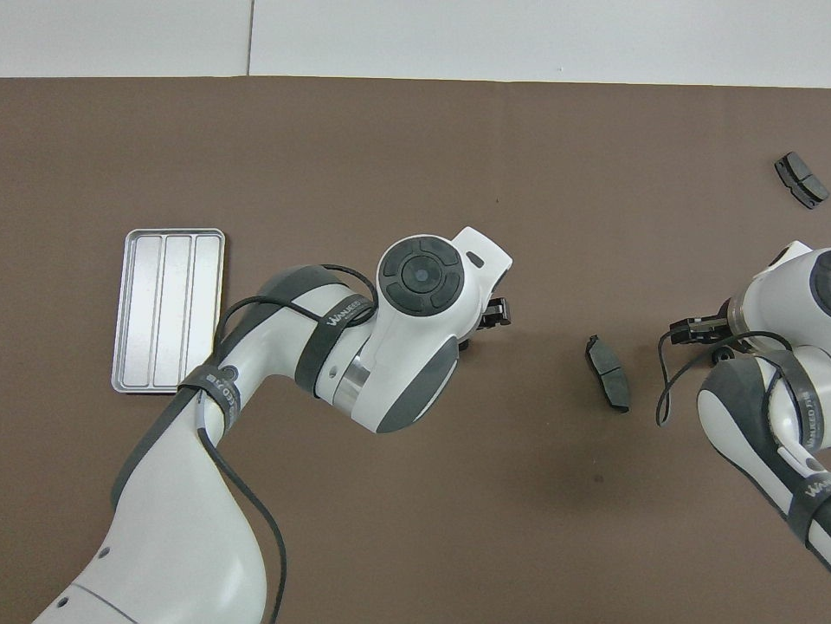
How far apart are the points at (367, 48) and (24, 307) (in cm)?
64.5
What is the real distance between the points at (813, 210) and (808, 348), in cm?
43.5
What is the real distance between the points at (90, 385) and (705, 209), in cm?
94.0
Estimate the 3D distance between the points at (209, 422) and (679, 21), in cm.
91.3
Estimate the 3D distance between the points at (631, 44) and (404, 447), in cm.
71.7
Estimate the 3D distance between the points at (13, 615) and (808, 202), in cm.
127.6
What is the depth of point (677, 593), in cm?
82.6
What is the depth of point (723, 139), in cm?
92.4
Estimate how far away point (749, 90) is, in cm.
93.0
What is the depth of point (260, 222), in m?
0.89
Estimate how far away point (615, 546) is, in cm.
84.3
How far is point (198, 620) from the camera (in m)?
0.35
